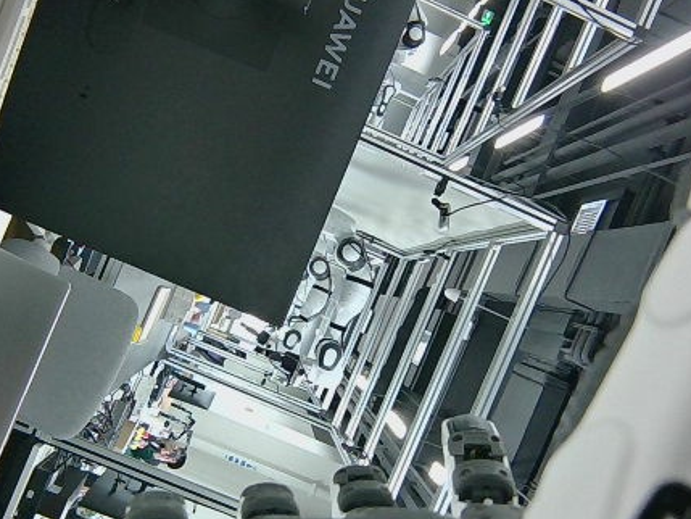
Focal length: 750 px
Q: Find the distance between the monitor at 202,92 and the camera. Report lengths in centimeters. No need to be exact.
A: 67 centimeters
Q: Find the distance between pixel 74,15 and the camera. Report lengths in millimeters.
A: 676 millimeters
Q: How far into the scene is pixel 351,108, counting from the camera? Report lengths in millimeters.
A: 676 millimeters
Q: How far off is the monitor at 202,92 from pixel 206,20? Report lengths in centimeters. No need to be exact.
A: 6 centimeters
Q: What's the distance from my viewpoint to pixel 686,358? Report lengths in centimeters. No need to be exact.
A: 9 centimeters
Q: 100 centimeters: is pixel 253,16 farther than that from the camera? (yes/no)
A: no
